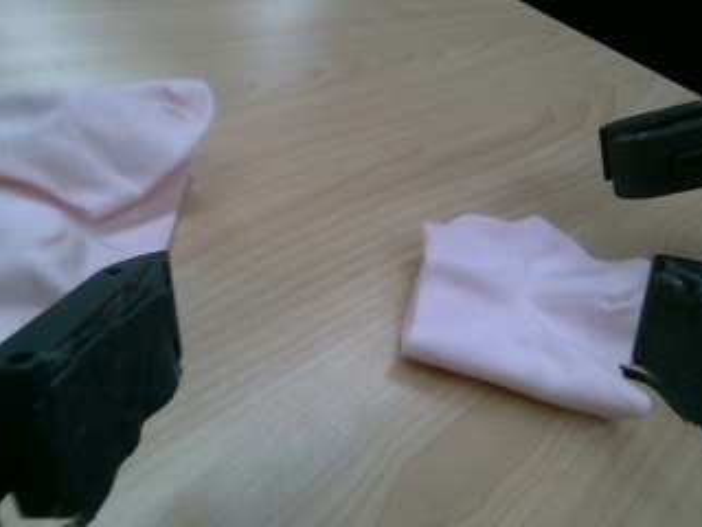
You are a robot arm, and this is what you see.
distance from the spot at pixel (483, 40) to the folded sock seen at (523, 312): 32.2 cm
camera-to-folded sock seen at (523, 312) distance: 17.0 cm
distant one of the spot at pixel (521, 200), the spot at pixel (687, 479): the spot at pixel (521, 200)
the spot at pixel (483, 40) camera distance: 40.8 cm
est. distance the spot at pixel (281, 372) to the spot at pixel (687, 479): 14.0 cm
